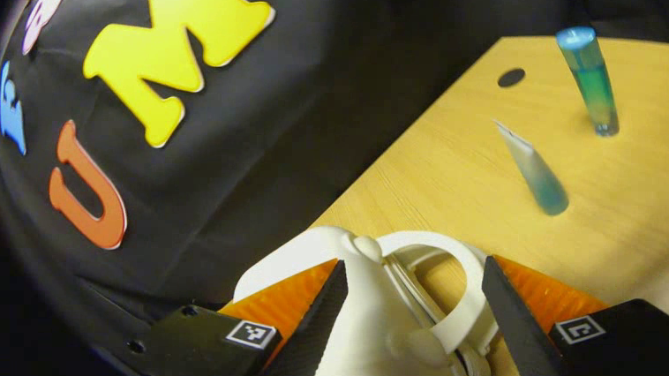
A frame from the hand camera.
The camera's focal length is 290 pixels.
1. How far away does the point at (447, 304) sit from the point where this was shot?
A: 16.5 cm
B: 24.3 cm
B
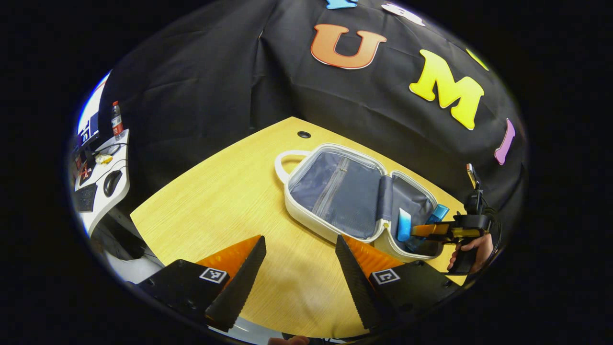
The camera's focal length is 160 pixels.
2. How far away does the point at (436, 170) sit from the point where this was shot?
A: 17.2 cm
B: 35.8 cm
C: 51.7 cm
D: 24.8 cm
C
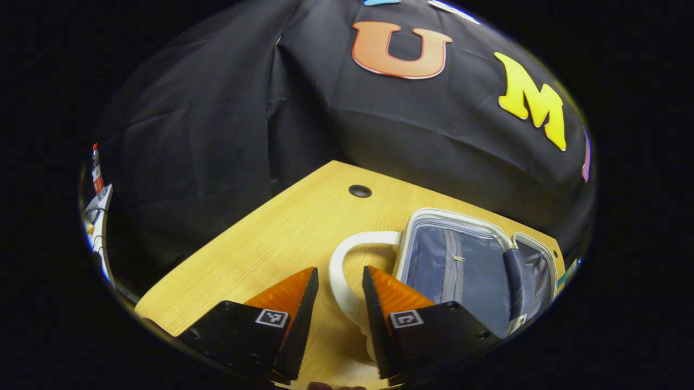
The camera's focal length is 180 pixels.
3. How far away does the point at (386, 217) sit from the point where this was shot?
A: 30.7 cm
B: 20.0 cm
A
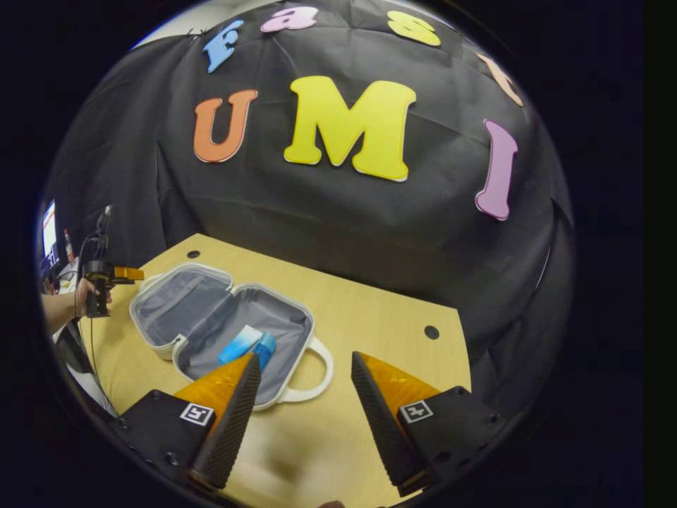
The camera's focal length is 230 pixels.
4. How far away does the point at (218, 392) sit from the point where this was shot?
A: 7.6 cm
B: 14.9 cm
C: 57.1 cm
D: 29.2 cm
A
